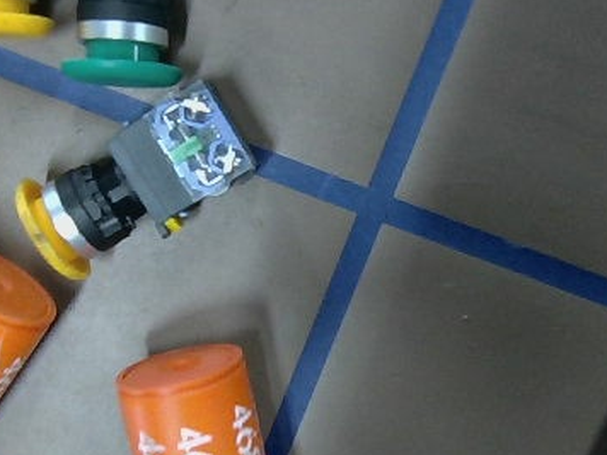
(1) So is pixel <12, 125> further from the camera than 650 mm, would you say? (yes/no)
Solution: No
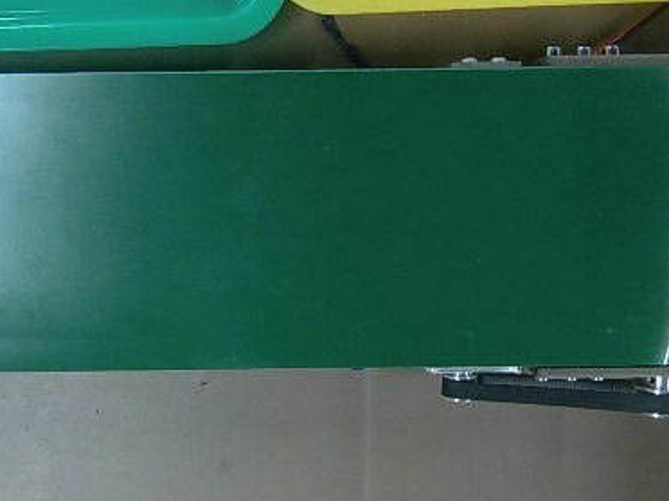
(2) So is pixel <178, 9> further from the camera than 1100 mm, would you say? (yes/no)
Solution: No
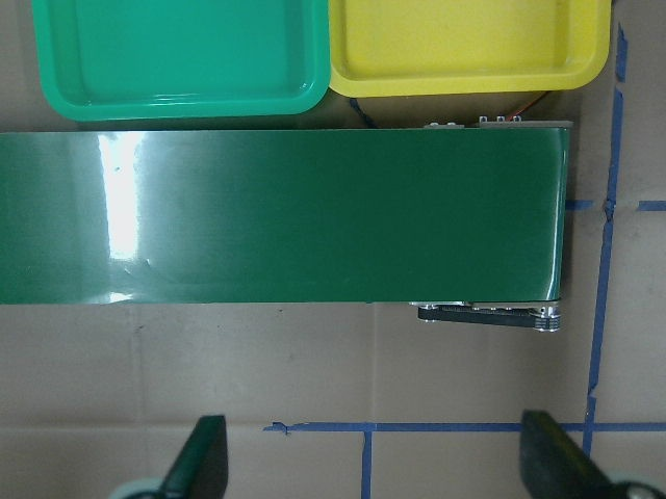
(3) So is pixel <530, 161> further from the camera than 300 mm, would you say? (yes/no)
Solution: Yes
